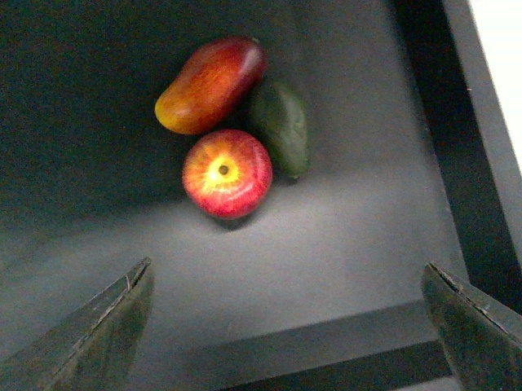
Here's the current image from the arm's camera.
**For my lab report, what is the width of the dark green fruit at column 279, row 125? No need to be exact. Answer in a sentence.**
The width across the dark green fruit at column 279, row 125 works out to 46 millimetres.

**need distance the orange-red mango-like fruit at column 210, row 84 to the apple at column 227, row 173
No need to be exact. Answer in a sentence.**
distance from the orange-red mango-like fruit at column 210, row 84 to the apple is roughly 84 millimetres

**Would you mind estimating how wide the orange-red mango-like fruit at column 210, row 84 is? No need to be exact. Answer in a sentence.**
The orange-red mango-like fruit at column 210, row 84 measures 61 millimetres across.

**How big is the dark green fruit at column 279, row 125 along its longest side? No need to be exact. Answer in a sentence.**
The length of the dark green fruit at column 279, row 125 is about 80 millimetres.

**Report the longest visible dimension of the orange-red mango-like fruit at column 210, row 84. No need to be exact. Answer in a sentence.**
The actual length of the orange-red mango-like fruit at column 210, row 84 is close to 111 millimetres.

